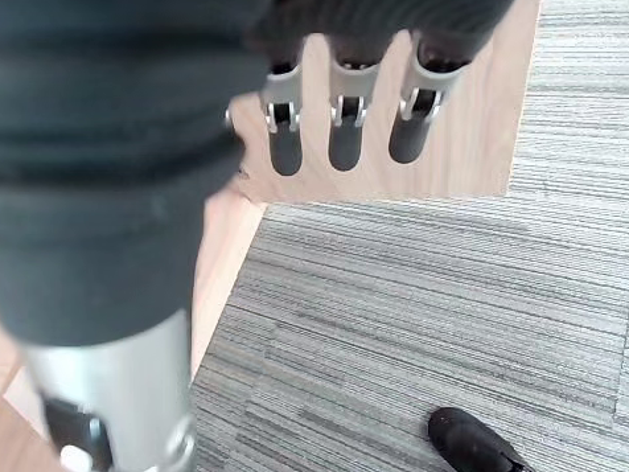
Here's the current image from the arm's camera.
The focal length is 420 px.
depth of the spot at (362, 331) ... 63.0 centimetres
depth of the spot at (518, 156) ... 70.6 centimetres
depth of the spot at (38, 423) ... 54.1 centimetres
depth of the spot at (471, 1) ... 7.7 centimetres
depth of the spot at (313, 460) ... 55.7 centimetres
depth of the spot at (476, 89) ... 47.4 centimetres
